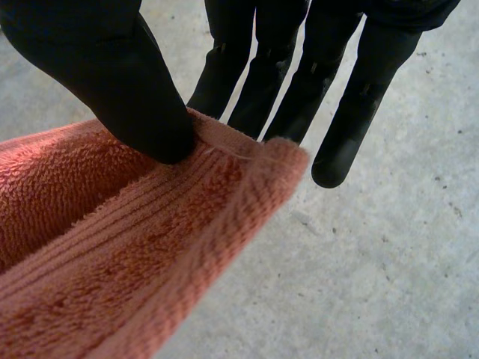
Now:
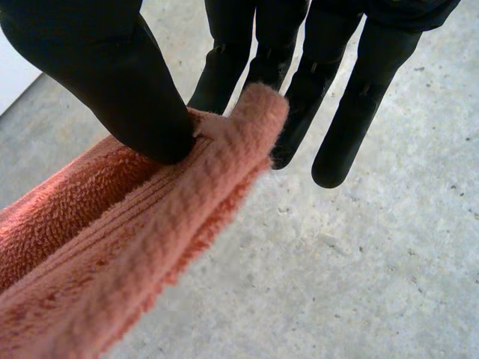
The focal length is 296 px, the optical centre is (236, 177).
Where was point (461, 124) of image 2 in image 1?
[455, 116]
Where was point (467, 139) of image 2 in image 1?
[459, 132]
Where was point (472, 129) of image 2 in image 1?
[466, 121]
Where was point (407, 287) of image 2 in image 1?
[375, 273]
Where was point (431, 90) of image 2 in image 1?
[430, 78]
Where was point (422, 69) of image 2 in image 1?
[424, 54]
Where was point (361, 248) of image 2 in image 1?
[334, 229]
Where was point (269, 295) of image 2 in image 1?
[234, 265]
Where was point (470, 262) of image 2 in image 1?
[442, 256]
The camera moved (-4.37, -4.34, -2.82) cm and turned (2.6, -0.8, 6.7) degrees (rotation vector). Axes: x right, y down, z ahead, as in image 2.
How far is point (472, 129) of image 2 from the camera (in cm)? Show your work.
In image 1: (466, 121)
Lens distortion: small
Corrected for the turn = (466, 121) rotated by (-2.6, 0.8, -6.7) degrees = (463, 108)
Shift in y = 108 - 129 = -21 px
Pixels from centre = 108 - 177 = -69 px
Depth = (focal length × move down - pixels from centre × move ahead) / shift = (296 × (-4.34) - (-69) × (-2.82)) / (-21) = (-1284.64 - 194.58) / (-21) = -1479.22 / (-21) = 70.4 cm
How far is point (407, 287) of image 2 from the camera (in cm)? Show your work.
In image 1: (375, 273)
Lens distortion: small
Corrected for the turn = (375, 273) rotated by (-2.6, 0.8, -6.7) degrees = (393, 271)
Shift in y = 271 - 287 = -16 px
Pixels from centre = 271 - 177 = 94 px
Depth = (focal length × move down - pixels from centre × move ahead) / shift = (296 × (-4.34) - 94 × (-2.82)) / (-16) = (-1284.64 - (-265.08)) / (-16) = -1019.56 / (-16) = 63.7 cm
